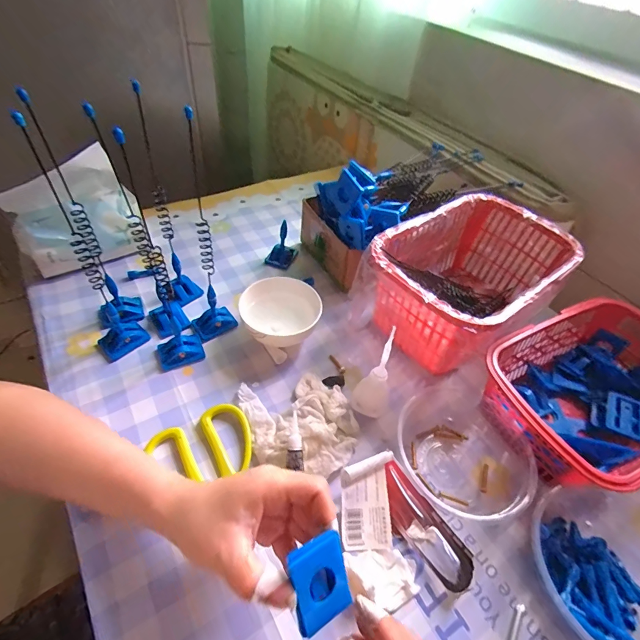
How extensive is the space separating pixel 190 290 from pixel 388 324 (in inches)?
9.64

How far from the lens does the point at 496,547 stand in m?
0.305

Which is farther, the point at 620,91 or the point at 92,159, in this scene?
the point at 620,91

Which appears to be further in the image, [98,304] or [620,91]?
[620,91]

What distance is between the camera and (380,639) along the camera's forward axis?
0.620 feet

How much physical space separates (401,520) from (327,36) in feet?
3.056

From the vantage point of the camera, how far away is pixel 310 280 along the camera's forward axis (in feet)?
1.610

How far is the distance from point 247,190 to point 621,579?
0.660 meters

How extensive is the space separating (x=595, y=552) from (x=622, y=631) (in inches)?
1.92

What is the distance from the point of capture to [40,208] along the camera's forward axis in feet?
1.418

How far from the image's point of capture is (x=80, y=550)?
277 mm

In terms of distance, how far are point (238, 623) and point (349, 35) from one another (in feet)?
2.984

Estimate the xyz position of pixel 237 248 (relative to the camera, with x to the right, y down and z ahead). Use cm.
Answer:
(-11.9, -10.3, 53.9)

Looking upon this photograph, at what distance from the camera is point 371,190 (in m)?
0.444

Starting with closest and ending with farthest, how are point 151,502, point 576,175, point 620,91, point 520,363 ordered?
point 151,502, point 520,363, point 620,91, point 576,175

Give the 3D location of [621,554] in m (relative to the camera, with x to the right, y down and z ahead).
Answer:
(0.251, 0.196, 0.309)

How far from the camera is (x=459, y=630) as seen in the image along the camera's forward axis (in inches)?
10.53

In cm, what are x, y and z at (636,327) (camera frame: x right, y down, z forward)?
(34.7, 0.8, 40.7)

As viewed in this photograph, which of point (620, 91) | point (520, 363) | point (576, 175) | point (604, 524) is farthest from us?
point (576, 175)

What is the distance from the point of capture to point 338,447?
1.111ft

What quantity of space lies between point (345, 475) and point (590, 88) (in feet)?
2.562

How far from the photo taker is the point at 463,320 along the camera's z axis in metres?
0.320

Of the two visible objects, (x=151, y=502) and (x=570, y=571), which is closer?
(x=151, y=502)
